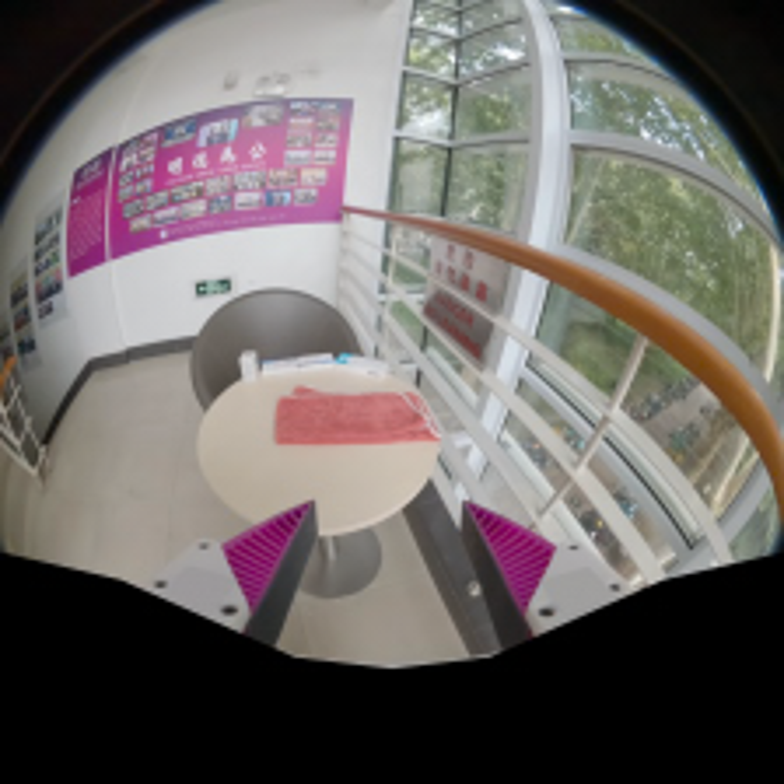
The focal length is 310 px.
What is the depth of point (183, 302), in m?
2.152
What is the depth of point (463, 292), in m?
0.836
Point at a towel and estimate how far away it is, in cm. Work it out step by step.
Position in the image: (306, 414)
Opposite edges: (278, 414), (428, 414)
Size in pixels = 428 − 278 = 150 px
True size ≈ 35.8 cm
Depth = focal length × true size ÷ size in pixels = 310 × 35.8 ÷ 150 = 74.0 cm
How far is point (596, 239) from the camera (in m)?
1.209
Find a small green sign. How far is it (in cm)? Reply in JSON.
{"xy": [201, 288], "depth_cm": 215.5}
